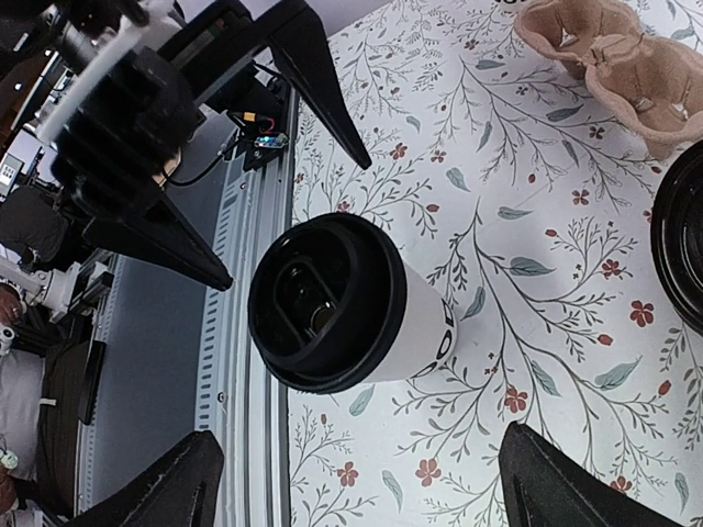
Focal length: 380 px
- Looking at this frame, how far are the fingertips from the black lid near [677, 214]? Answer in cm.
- around 16.6 cm
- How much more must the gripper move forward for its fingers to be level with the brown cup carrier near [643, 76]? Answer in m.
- around 0.183 m
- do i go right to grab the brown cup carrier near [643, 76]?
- yep
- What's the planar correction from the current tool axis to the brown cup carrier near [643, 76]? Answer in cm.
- 22.4 cm right and 13.0 cm up
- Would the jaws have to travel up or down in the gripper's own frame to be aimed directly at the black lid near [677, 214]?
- up
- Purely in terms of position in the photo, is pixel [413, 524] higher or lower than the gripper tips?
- lower
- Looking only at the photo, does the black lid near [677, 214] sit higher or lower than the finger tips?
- higher
